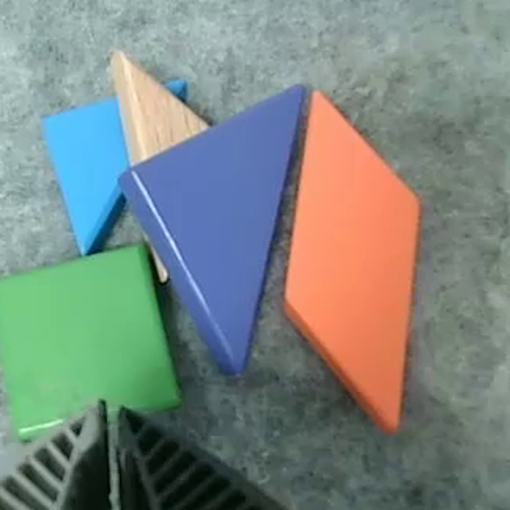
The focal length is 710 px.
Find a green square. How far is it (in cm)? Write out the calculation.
Position in the image: (79, 321)
Edges: (1, 360), (161, 324)
Size in pixels = √((161 - 1)² + (360 - 324)²) = 164 px
Physical size ≈ 3.3 cm
Depth = focal length · physical size / size in pixels = 710 · 3.3 / 164 = 14.3 cm
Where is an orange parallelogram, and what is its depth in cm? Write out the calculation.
Position in the image: (348, 290)
Edges: (290, 255), (414, 267)
Size in pixels = √((414 - 290)² + (267 - 255)²) = 125 px
Physical size ≈ 2.5 cm
Depth = focal length · physical size / size in pixels = 710 · 2.5 / 125 = 14.2 cm
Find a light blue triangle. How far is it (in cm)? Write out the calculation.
Position in the image: (85, 140)
Edges: (77, 107), (111, 225)
Size in pixels = √((111 - 77)² + (225 - 107)²) = 123 px
Physical size ≈ 2.8 cm
Depth = focal length · physical size / size in pixels = 710 · 2.8 / 123 = 16.2 cm
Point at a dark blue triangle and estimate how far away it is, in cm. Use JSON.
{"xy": [205, 199], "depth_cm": 14.3}
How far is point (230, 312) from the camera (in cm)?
14.1
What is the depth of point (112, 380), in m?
0.139
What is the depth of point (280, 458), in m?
0.148
